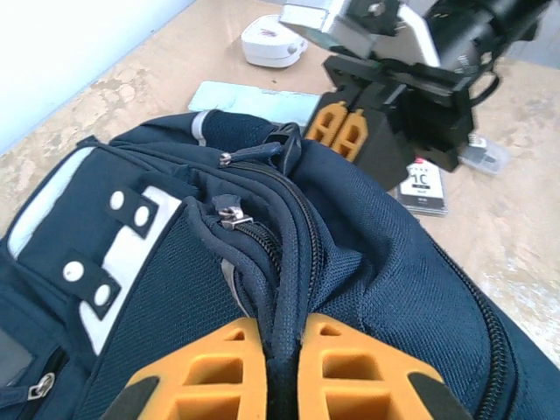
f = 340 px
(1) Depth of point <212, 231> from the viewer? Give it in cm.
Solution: 12.5 cm
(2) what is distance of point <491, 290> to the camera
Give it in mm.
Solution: 327 mm
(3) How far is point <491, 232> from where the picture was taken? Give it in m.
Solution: 0.363 m
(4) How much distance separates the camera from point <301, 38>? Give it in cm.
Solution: 51.2 cm
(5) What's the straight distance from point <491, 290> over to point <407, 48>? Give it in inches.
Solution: 10.2 in
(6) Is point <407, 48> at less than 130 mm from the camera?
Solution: No
